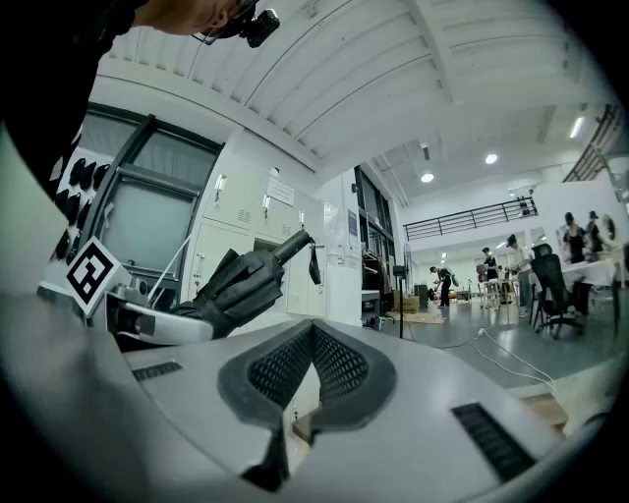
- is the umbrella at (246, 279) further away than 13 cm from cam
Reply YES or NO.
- YES
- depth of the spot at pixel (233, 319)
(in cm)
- 17.2 cm
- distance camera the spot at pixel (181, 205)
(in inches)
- 42.9 in
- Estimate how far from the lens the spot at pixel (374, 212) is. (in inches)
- 183.6 in
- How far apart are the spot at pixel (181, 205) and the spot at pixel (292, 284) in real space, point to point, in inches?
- 51.0 in
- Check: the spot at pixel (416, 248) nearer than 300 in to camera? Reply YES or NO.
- YES
